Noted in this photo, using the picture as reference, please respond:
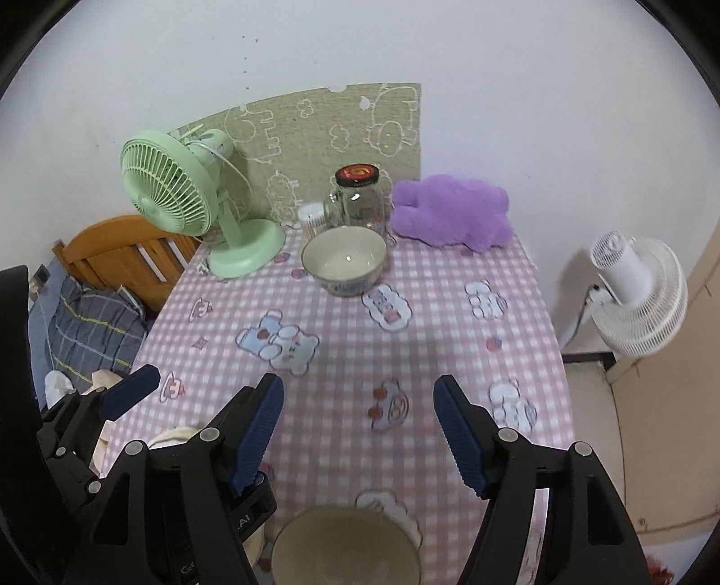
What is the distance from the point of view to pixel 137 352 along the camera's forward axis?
0.73 m

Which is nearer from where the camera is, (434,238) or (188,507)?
(188,507)

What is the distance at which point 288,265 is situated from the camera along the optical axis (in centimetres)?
49.6

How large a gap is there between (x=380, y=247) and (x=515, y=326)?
0.24m

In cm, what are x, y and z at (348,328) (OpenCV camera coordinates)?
(-1.4, 2.9, 39.5)

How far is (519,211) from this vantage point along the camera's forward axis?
0.50 meters

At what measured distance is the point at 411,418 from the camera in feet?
1.00

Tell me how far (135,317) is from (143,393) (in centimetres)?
94.9

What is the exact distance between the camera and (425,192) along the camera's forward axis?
45.3cm

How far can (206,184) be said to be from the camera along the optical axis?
31.5 cm

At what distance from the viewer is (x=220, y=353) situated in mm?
389

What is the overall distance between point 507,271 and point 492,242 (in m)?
0.06

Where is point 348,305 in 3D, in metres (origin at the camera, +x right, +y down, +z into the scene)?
(-0.015, -0.004, 0.422)

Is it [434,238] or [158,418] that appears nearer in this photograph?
[158,418]

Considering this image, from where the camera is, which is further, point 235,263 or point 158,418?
point 235,263

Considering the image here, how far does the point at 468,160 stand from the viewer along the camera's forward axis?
1.440 ft

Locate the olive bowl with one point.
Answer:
(346, 546)

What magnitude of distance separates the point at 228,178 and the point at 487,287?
560mm
